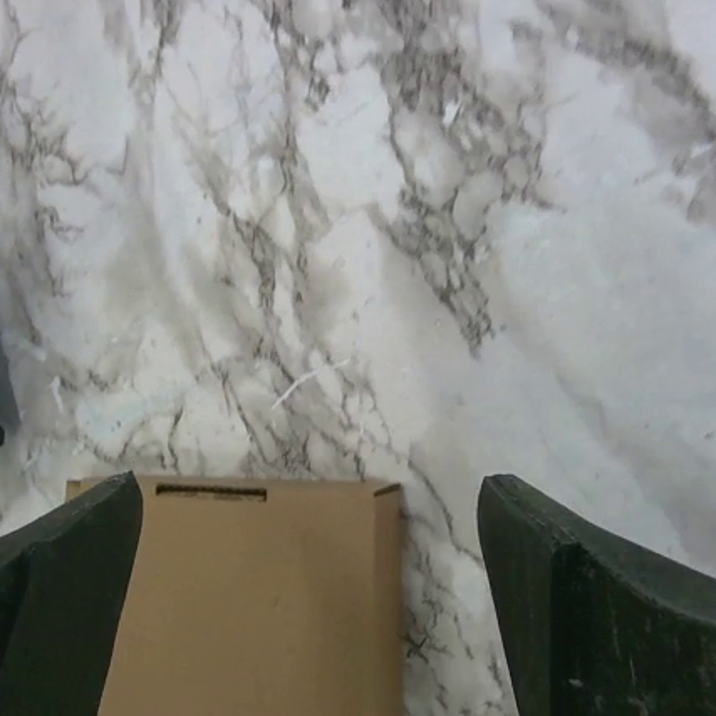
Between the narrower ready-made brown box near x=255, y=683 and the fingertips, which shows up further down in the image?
the narrower ready-made brown box near x=255, y=683
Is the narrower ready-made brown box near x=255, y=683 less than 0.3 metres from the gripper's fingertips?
yes
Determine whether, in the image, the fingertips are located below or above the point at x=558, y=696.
above
